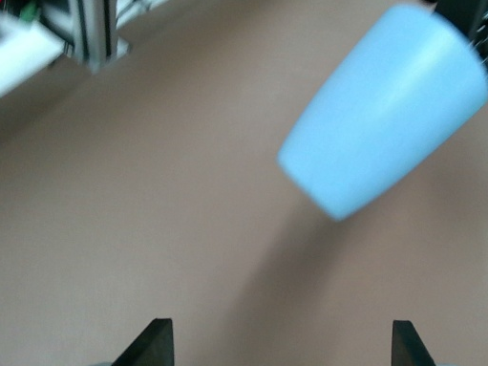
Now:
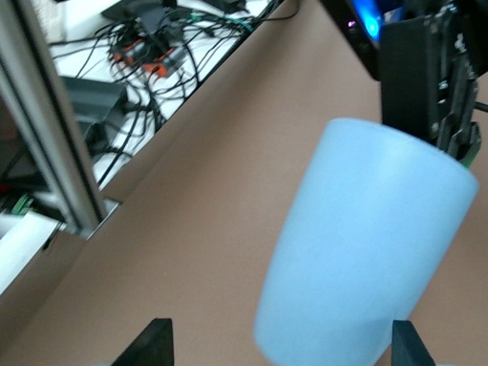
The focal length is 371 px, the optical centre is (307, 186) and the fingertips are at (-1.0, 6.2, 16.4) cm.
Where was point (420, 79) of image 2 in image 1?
out of view
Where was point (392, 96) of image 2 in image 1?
[449, 1]
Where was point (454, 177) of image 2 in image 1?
[477, 77]
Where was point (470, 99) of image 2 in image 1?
out of view
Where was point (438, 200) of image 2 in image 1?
[459, 92]
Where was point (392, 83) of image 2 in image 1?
out of view
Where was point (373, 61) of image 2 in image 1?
out of view
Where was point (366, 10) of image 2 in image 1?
out of view
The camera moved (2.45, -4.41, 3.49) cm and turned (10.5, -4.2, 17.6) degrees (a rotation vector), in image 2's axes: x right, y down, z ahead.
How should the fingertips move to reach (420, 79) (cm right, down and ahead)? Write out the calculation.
Same point in image 1: out of view, so can't triangulate
Estimated depth ≈ 20.6 cm
Right of the camera = (x - centre x) · depth / focal length = (420 - 307) · 20.6 / 371 = 6.3 cm
Down from the camera = (y - centre y) · depth / focal length = (79 - 186) · 20.6 / 371 = -5.9 cm
Offset = (right, down, depth) - fingertips = (6.3, -5.9, 20.6) - (-1.0, 6.2, 16.4) = (7.3, -12.1, 4.2) cm
Between the fingers? no
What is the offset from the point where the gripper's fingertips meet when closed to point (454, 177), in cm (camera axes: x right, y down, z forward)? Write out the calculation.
Same point in image 1: (477, 77)
Lens distortion: small
Corrected for the turn = (477, 77) rotated by (-10.5, 4.2, -17.6) degrees = (471, 96)
Disparity in y = 96 - 177 = -81 px
Pixels from centre = 96 - 186 = -90 px
Depth = (focal length · move down - pixels from centre · move ahead) / disparity = (371 · (-4.41) - (-90) · 3.49) / (-81) = (-1636.11 - (-314.1)) / (-81) = -1322.01 / (-81) = 16.3 cm
Right of the camera = (x - centre x) · depth / focal length = (454 - 307) · 16.3 / 371 = 6.5 cm
Down from the camera = (y - centre y) · depth / focal length = (177 - 186) · 16.3 / 371 = -0.4 cm
Offset = (right, down, depth) - fingertips = (6.5, -0.4, 16.3) - (-1.0, 6.2, 16.4) = (7.5, -6.6, -0.1) cm
Between the fingers? no
